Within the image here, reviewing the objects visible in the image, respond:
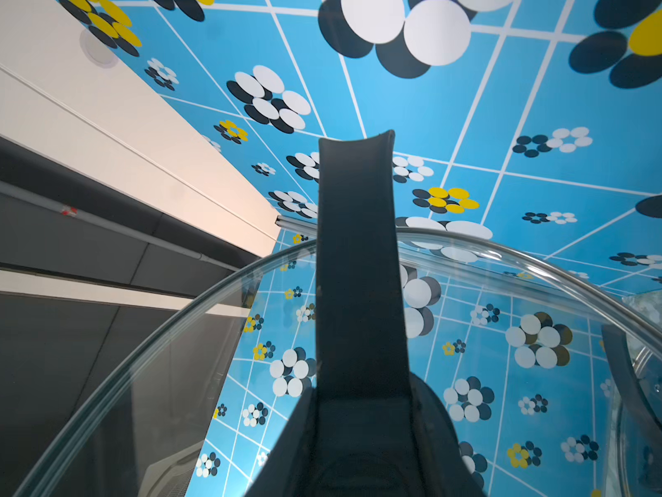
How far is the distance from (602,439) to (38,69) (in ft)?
7.149

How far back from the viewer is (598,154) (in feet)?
0.880

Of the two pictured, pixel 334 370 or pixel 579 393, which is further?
pixel 579 393

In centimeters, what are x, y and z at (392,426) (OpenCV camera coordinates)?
(1.8, 4.7, 7.9)

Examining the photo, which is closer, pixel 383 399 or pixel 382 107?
pixel 383 399

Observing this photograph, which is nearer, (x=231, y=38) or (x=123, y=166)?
(x=231, y=38)

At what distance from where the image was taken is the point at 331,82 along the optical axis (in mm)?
330

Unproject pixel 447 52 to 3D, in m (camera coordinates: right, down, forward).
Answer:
(0.104, -0.162, 0.235)

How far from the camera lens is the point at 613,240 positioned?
0.388 m

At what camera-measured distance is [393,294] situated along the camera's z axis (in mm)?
90

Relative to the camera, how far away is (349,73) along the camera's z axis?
1.000ft

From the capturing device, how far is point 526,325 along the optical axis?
0.676m

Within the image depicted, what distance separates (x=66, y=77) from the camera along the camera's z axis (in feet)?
4.216

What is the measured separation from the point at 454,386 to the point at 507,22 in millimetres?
729

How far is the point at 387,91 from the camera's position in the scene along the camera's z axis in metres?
0.306

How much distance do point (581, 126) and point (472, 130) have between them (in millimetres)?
99

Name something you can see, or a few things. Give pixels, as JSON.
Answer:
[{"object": "black handle", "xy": [359, 257]}]

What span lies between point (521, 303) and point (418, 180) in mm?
487
